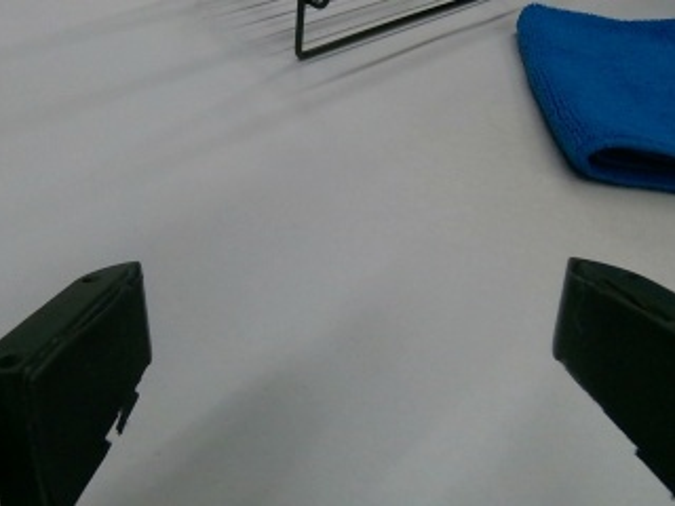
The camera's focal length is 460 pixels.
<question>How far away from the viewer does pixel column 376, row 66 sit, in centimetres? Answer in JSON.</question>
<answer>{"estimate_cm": 27.2}</answer>
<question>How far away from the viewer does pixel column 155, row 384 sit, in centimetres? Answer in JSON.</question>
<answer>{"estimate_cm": 14.0}</answer>
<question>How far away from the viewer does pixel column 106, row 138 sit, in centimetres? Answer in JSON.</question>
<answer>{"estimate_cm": 20.5}</answer>
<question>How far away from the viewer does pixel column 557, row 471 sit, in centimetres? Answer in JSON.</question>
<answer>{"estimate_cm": 14.3}</answer>
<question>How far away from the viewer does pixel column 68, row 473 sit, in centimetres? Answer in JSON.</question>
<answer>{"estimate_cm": 6.2}</answer>
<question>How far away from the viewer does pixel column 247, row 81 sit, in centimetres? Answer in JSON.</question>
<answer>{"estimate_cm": 24.6}</answer>
